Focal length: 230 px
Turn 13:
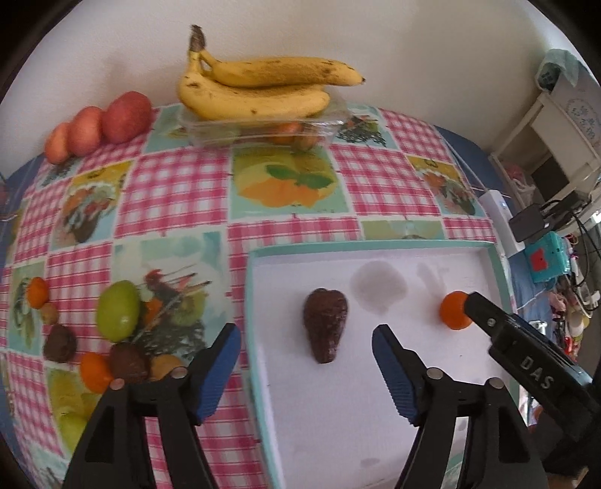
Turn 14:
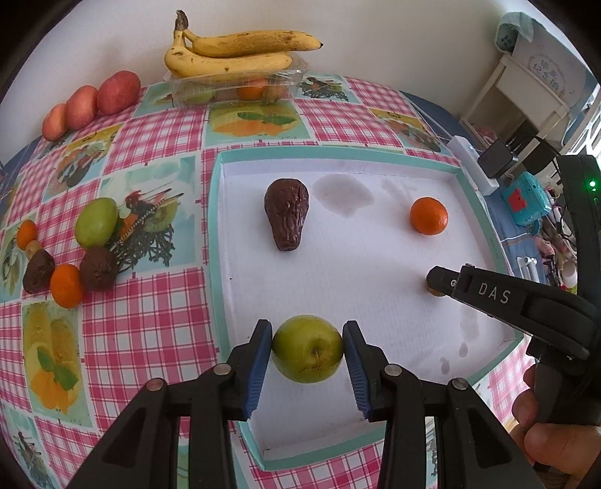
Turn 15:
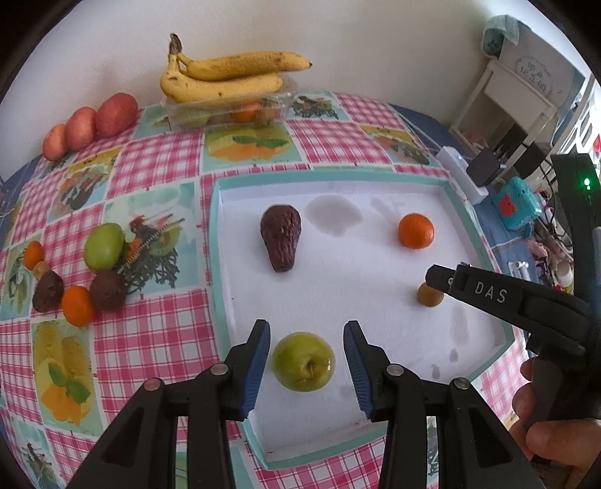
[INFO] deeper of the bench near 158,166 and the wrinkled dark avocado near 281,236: The bench
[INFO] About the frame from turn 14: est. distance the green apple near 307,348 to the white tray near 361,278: 3.7 inches
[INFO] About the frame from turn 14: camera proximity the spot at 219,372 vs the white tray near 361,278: The spot at 219,372
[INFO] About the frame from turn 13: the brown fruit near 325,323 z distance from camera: 6.2 inches
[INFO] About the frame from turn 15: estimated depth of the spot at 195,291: 6.9 inches
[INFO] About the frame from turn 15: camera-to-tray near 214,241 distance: 6.5 inches
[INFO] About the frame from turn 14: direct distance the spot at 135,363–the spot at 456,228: 13.4 inches
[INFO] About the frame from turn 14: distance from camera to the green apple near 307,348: 4.0 inches
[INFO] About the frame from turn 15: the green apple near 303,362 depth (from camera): 4.4 inches
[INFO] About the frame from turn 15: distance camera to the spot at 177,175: 8.4 inches
